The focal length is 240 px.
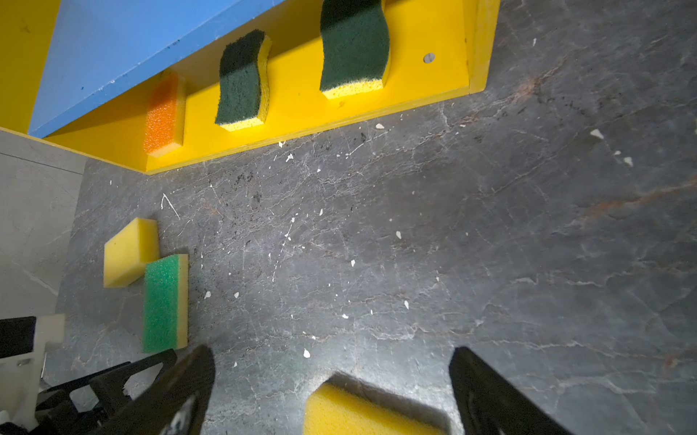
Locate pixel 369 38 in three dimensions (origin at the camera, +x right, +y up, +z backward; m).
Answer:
(0.034, 0.158, -0.229)

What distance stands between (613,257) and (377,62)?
0.730 ft

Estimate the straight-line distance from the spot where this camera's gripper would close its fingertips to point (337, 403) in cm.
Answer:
14.2

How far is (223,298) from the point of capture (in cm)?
30.6

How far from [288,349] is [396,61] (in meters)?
0.292

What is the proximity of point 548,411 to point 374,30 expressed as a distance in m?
0.308

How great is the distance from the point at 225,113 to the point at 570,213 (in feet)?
1.157

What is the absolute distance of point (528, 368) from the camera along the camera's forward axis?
0.550ft

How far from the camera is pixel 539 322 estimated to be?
16.9cm

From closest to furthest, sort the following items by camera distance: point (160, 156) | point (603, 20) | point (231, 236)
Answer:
point (603, 20), point (231, 236), point (160, 156)

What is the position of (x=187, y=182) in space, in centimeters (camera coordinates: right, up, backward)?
(-22.5, 5.2, -38.0)

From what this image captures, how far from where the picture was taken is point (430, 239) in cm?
20.9

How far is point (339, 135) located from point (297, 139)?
57 millimetres

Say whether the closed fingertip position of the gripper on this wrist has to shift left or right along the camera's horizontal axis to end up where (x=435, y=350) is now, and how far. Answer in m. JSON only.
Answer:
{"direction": "right", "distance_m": 0.083}

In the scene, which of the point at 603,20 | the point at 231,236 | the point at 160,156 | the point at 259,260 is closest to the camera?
the point at 603,20

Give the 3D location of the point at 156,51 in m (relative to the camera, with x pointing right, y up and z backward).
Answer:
(-0.129, 0.115, -0.179)

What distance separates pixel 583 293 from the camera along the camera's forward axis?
161 mm

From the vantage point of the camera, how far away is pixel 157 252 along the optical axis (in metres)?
0.380

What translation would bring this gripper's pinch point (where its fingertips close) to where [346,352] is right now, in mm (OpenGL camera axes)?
(14, -67, -132)

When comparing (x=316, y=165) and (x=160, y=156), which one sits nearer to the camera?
(x=316, y=165)

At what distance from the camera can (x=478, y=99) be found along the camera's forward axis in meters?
0.210

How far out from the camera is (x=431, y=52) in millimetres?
223

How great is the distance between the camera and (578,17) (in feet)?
0.614

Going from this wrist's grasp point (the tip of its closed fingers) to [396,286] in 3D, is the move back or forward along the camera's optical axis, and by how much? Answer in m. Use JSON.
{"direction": "forward", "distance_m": 0.121}

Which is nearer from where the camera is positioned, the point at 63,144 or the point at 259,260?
the point at 259,260

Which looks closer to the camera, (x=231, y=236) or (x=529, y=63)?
(x=529, y=63)

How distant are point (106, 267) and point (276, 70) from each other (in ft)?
1.289
